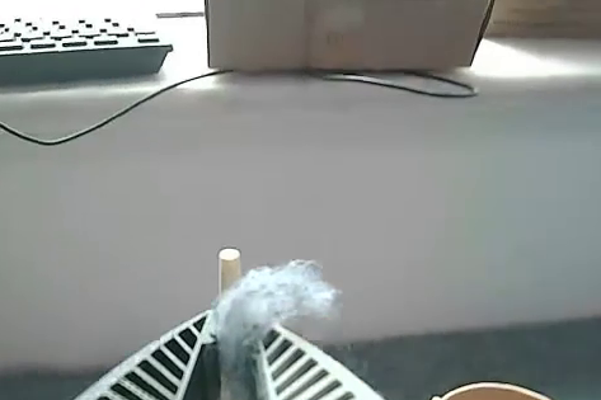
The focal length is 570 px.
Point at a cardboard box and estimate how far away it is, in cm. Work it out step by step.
Pixel: (352, 15)
Endpoints: (206, 15), (488, 15)
Size in the image = 488 - 206 = 282 px
Real size ≈ 17.8 cm
Depth = focal length * real size / size in the image = 570 * 17.8 / 282 = 36.0 cm
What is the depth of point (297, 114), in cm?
42.7
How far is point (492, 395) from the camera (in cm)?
27.8
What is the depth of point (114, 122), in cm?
41.8
